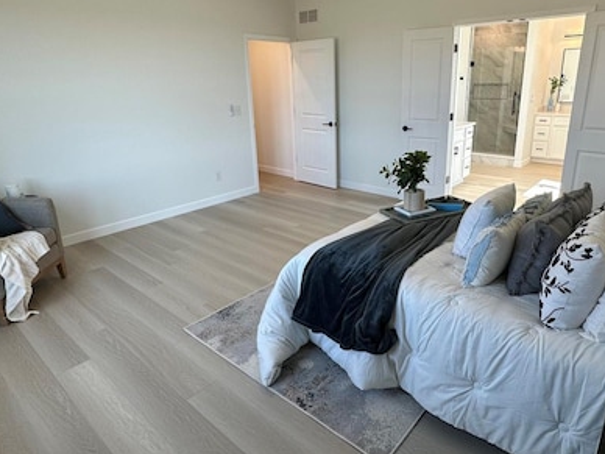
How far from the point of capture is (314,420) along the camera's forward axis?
191cm

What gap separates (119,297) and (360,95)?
3.67m

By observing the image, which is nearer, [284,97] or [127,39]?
[127,39]

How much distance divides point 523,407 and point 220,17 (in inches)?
188

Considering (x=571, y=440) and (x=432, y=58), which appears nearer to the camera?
(x=571, y=440)

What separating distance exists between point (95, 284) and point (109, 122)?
1742 mm

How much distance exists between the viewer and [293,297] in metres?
2.20

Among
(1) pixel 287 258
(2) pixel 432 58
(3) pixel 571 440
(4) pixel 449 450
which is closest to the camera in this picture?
(3) pixel 571 440

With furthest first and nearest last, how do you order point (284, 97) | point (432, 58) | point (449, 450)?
point (284, 97) > point (432, 58) > point (449, 450)

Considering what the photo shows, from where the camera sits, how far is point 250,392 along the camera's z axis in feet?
6.92

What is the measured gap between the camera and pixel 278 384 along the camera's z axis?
213 cm

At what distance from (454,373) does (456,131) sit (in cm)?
402

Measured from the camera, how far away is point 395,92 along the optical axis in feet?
15.5

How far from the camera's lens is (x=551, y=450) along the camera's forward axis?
1.44 m

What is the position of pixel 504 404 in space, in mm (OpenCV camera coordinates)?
(784, 678, 1508)

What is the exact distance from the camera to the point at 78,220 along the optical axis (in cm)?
413

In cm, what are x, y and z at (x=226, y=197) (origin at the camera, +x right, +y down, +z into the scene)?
(-96, -41, 529)

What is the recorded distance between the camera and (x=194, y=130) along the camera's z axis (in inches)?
187

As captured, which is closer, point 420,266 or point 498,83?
point 420,266

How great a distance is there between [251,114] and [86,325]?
3377 mm

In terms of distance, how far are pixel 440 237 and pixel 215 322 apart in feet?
5.02

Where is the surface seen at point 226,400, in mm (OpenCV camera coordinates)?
(-357, 843, 2073)

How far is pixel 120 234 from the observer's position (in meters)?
4.31
